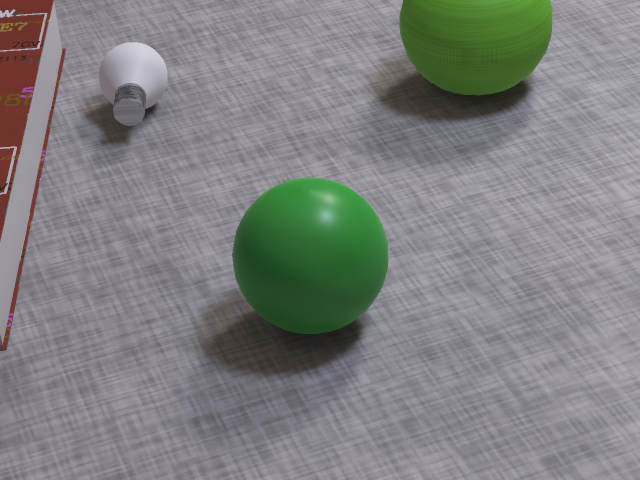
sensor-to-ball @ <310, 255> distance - 58 cm
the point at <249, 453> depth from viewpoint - 56 cm
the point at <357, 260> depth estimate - 58 cm
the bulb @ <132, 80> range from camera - 74 cm
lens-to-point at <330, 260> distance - 58 cm
